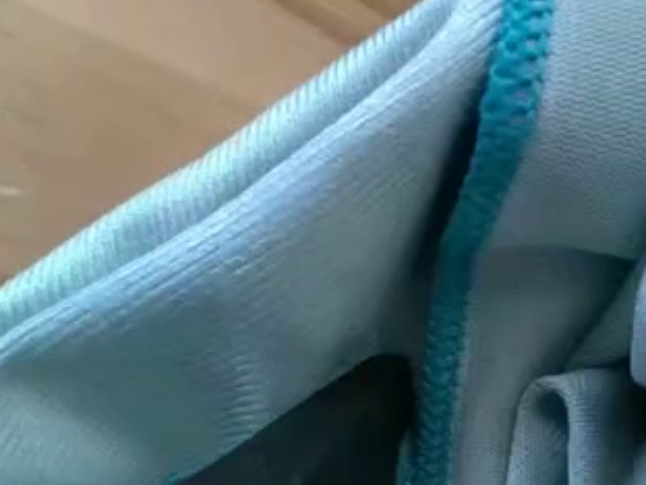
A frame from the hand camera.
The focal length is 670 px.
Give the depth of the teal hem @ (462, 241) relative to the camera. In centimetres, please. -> 8.0 cm
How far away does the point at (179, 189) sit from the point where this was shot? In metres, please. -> 0.083 m
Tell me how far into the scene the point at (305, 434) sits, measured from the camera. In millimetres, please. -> 77 mm
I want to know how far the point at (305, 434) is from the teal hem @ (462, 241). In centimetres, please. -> 2.9 cm
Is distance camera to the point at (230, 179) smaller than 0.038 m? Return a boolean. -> false
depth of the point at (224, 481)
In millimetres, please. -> 67 mm
